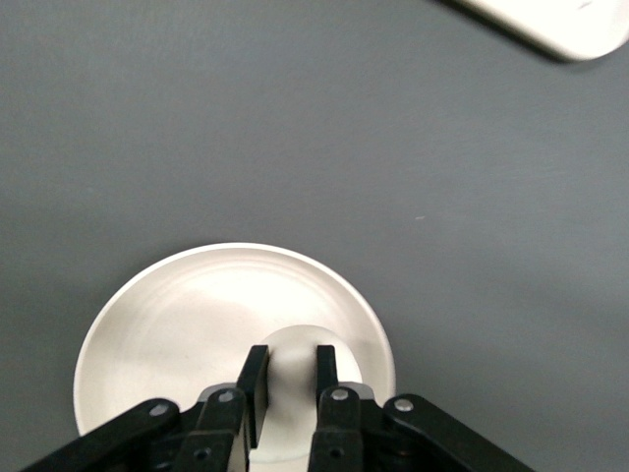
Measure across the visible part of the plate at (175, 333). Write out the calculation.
Real span ≈ 18.1 cm
Edge pixels: (82, 345), (376, 315)
Span in the image = √((376 − 82)² + (345 − 315)²) = 296 px
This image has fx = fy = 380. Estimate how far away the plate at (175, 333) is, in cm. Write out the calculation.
Distance from the camera = focal length × real span / span in the image = 380 × 18.1 / 296 = 23.2 cm
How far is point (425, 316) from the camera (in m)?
0.279
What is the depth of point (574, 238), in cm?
28.3
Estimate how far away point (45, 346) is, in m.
0.250
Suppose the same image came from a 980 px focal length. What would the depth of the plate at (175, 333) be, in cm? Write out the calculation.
Distance from the camera = focal length × real span / span in the image = 980 × 18.1 / 296 = 59.9 cm
